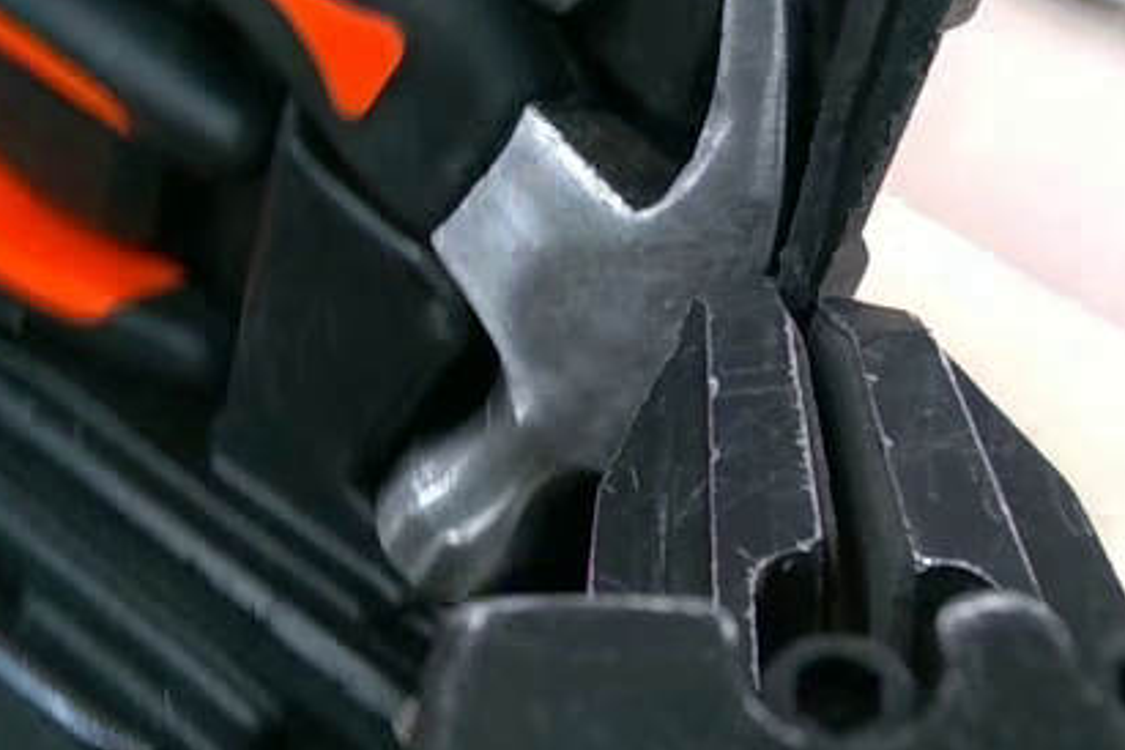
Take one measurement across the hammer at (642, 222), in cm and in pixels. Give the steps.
Real span ≈ 2.8 cm
Endpoints: (513, 134), (733, 283)
Apparent span = √((733 − 513)² + (283 − 134)²) = 266 px
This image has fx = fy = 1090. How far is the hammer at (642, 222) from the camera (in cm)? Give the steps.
Distance from the camera = focal length × real span / apparent span = 1090 × 2.8 / 266 = 11.5 cm
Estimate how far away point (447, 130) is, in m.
0.115
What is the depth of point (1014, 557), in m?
0.066
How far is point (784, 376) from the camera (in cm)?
8.3
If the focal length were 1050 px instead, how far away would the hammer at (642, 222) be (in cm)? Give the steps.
Distance from the camera = focal length × real span / apparent span = 1050 × 2.8 / 266 = 11.1 cm
